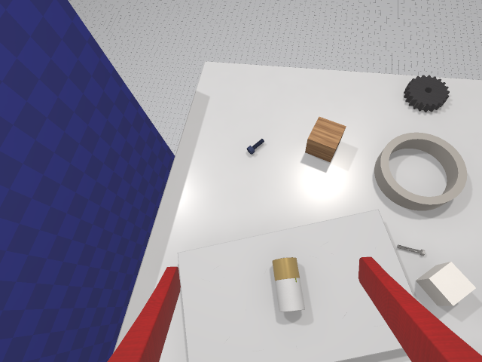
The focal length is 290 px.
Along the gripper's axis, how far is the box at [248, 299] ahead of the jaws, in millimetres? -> Roughly 146 millimetres ahead of the tips.
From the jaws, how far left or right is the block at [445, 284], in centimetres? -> Best guess: 19.2 centimetres to the right.
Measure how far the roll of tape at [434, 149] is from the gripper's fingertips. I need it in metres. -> approx 0.334 metres
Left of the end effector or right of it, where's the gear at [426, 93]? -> Right.
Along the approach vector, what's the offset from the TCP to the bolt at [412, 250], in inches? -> That'd be 6.9 inches.
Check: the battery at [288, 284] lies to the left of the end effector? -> Nope.
